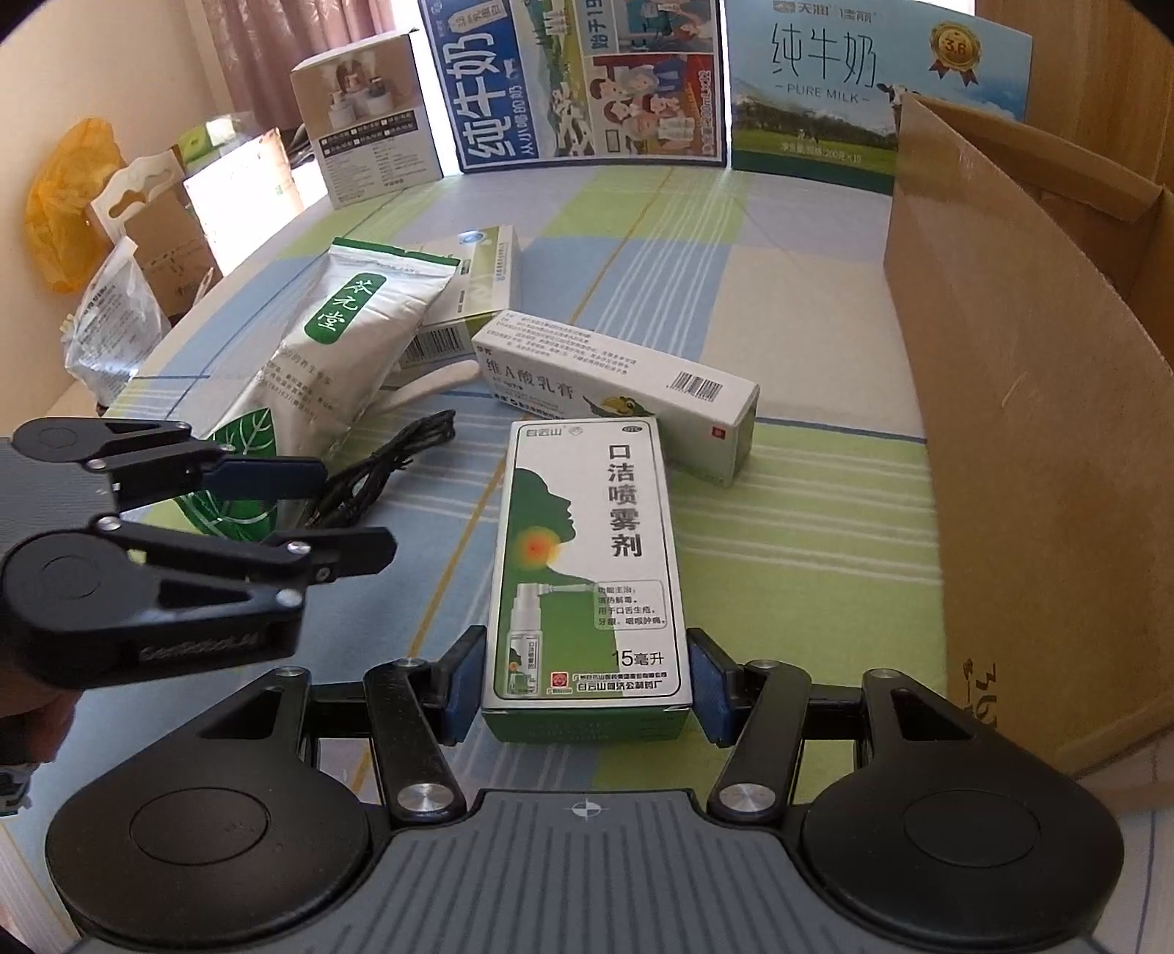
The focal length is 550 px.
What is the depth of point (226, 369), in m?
0.335
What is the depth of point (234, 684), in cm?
18.3
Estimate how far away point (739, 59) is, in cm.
34.2
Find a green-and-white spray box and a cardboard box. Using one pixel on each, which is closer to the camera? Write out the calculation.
Green-and-white spray box: pixel (588, 657), depth ~ 12.6 cm
Cardboard box: pixel (360, 100), depth ~ 41.3 cm
Depths: 12.6 < 41.3
Closer: green-and-white spray box
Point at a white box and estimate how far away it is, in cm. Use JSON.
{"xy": [552, 369], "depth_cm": 22.1}
